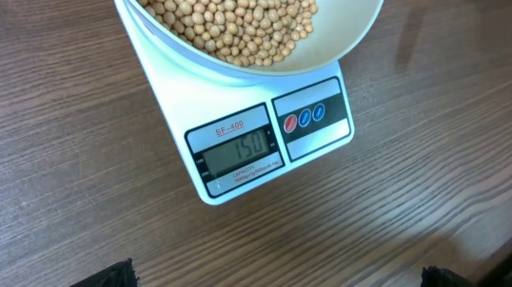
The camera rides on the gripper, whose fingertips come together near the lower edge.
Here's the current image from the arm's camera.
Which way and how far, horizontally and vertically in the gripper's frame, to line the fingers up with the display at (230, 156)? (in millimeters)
left 43 millimeters, down 22 millimeters
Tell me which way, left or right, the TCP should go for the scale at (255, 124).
left
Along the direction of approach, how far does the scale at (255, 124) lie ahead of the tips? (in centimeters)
16.4 centimeters
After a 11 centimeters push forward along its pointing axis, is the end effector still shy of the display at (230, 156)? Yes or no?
yes
